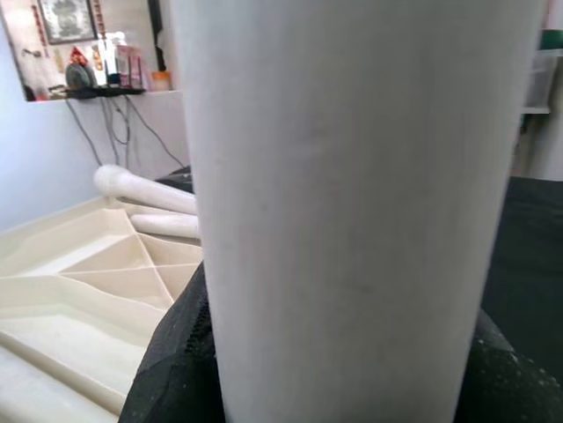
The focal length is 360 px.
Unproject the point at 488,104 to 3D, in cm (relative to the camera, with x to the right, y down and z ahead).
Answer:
(2.5, -1.2, 4.2)

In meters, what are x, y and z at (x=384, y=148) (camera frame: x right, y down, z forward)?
(0.012, -0.007, 0.042)

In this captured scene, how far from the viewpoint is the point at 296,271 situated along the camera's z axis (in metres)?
0.050

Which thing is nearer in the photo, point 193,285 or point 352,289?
point 352,289

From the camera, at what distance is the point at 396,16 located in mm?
37

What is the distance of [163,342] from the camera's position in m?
0.063

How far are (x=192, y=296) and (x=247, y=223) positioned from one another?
0.028 m

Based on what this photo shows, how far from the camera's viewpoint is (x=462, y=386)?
6.1 centimetres

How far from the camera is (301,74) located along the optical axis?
1.58 inches

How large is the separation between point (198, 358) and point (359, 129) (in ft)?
0.151

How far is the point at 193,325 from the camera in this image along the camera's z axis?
0.064 m

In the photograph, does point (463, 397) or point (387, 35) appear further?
point (463, 397)

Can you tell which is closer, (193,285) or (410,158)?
(410,158)

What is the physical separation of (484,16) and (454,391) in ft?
0.184

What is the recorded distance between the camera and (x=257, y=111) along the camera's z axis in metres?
0.044

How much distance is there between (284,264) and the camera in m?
0.050

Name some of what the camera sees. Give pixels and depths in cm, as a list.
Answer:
- leg [352,202]: 4.5 cm
